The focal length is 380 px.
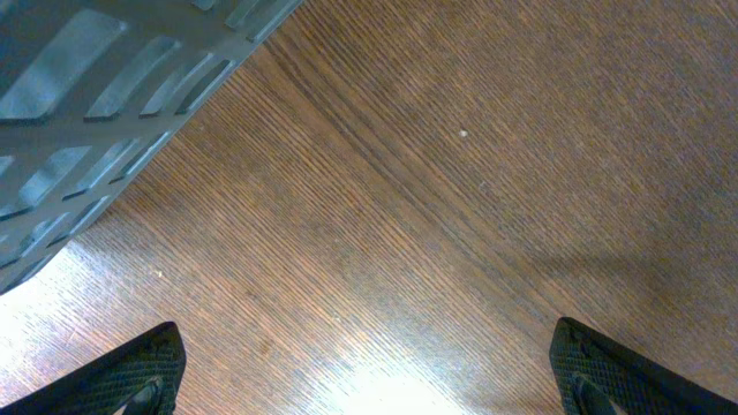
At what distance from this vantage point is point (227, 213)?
194mm

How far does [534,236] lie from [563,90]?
2.88 inches

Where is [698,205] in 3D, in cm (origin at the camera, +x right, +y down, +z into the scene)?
(16.6, -0.1, 18.7)

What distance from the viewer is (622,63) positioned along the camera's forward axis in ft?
0.575

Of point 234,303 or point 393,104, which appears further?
point 234,303

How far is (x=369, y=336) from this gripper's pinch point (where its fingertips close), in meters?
0.116

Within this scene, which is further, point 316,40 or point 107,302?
point 107,302

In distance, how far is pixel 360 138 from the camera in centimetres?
18.5

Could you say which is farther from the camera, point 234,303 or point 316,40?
point 234,303

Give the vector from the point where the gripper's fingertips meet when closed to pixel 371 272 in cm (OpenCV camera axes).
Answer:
(0.2, 0.0, 10.3)

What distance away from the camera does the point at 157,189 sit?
0.629ft

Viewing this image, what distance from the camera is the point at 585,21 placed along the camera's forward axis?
17.2cm

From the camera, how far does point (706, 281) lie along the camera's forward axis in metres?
0.195

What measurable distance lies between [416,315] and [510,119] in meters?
0.112

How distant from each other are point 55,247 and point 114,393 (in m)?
0.156

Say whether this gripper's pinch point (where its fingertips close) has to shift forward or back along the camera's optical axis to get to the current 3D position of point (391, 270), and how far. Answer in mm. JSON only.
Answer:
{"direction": "forward", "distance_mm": 102}

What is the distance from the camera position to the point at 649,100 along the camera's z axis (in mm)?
178

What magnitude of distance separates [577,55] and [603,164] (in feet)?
0.178

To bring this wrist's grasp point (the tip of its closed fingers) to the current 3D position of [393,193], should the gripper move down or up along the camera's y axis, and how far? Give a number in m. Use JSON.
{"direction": "up", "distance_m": 0.041}

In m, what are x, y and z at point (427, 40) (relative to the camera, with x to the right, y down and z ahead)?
(0.027, -0.078, 0.175)

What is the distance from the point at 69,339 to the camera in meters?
0.210

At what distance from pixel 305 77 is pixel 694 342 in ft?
0.819

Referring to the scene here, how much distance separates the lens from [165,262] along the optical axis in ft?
0.654

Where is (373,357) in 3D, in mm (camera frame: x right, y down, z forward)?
(2, 83, 208)

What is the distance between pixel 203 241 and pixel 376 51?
13.1cm
